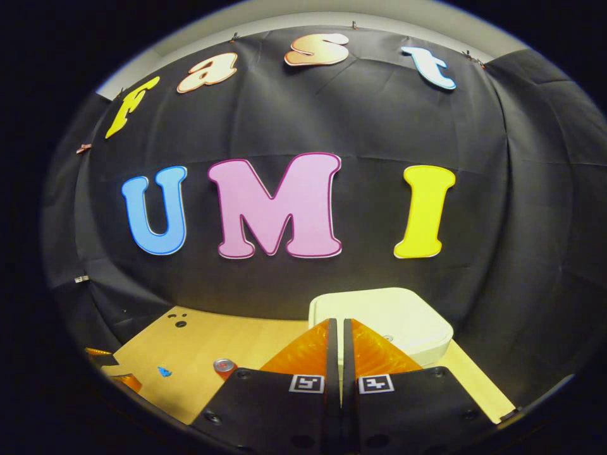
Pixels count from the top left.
Operator: Please identify which of pixel (376, 304) and pixel (207, 145) is nearest the camera.
Robot: Of pixel (207, 145) and pixel (376, 304), the one nearer the lens is pixel (376, 304).
Operator: What is the distance between the camera and pixel (358, 153)? No need to be exact.
Robot: From where the picture was taken, pixel (358, 153) is about 465 mm away.
Operator: How far apart, point to point, are pixel (207, 145) and pixel (346, 157)? No need to be exact.
Robot: Pixel (346, 157) lies at a distance from pixel (207, 145) of about 386 mm.
Operator: What's the length of the vector from pixel (174, 307) to pixel (463, 114)? No need to be exact.
Robot: Between pixel (174, 307) and pixel (463, 114), the distance is 1498 mm.
Operator: Okay, how far behind pixel (463, 114) does pixel (174, 307) sit? No need to be exact.
Robot: The depth gap between pixel (463, 114) and the farther pixel (174, 307) is 406 mm.
Operator: Tell me the distance between pixel (358, 153) and pixel (376, 304). No need to be exact.
Robot: Taking depth into account, pixel (358, 153) and pixel (376, 304) are 396 mm apart.
Operator: From where this photo was taken, how far away is pixel (452, 159)? No need to be exact.
Robot: The depth at pixel (452, 159) is 434 mm.
